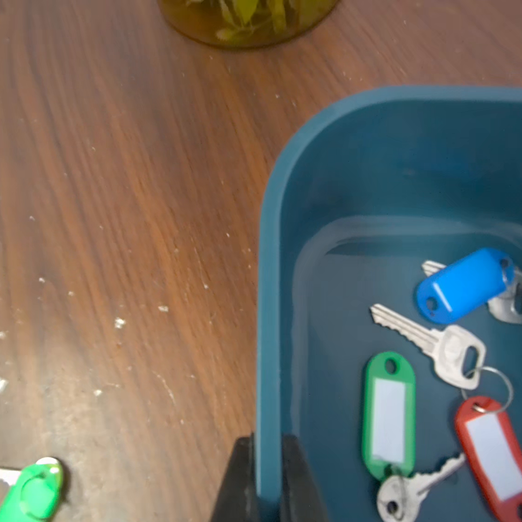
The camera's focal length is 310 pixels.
As far as I can tell, the red tag at [508, 486] is 13.0 cm from the camera.
Measured from the camera, the green tag at [388, 405] is 14.0 cm away.
Edge to edge, the green tag at [388, 405] spans 2.2 cm.
